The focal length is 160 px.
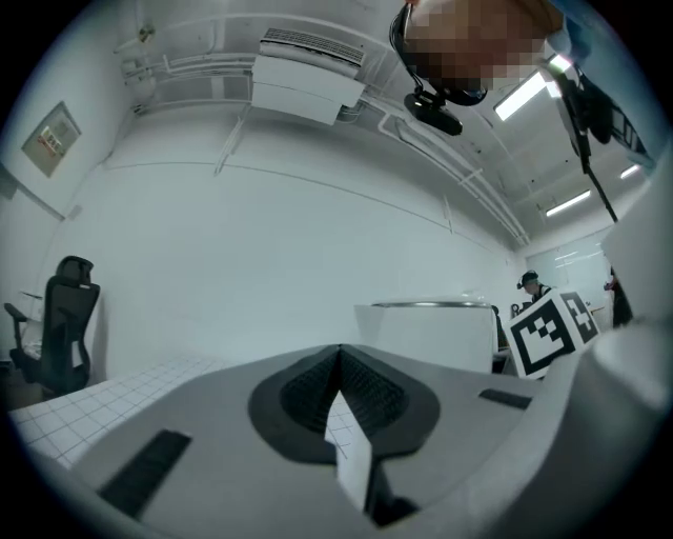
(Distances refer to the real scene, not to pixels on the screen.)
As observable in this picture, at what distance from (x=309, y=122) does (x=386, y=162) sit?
926mm

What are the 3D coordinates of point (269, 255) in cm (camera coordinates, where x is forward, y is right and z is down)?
(94.8, -43.4, -8.8)

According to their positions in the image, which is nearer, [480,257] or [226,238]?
[226,238]

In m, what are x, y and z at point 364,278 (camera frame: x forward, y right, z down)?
(1.133, 0.186, 0.067)

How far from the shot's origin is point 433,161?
1.39 metres

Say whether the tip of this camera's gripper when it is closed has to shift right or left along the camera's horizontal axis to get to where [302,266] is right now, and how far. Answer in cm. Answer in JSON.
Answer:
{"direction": "left", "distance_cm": 24.2}

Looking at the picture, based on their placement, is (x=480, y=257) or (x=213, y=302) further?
(x=480, y=257)

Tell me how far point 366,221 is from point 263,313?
3.303 ft

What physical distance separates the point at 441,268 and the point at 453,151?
1291 millimetres

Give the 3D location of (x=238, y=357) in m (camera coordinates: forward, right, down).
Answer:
(0.759, -0.581, 0.511)

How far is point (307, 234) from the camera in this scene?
1060mm

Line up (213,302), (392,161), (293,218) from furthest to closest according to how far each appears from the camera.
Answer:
(392,161) > (293,218) > (213,302)

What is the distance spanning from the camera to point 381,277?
1.18 metres

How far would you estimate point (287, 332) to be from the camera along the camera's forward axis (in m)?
0.89

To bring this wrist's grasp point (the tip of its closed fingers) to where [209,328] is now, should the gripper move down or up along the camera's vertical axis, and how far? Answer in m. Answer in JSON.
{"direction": "down", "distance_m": 0.293}

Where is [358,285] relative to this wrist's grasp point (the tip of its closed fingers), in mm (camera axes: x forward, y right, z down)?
(994, 128, 64)

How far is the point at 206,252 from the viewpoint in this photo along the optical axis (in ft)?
2.67

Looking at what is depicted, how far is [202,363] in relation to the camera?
2.155 ft

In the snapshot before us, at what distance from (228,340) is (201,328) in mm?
178

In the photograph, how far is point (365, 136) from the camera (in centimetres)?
149.4

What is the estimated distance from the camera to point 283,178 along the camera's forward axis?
3.563ft

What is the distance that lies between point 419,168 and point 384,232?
127.9 cm

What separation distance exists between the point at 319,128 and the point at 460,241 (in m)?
2.10

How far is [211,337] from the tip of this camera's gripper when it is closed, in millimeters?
1025

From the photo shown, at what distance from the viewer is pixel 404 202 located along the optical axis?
1.46 metres

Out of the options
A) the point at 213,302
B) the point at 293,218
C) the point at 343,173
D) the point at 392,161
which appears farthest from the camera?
the point at 392,161

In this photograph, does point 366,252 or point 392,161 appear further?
point 392,161
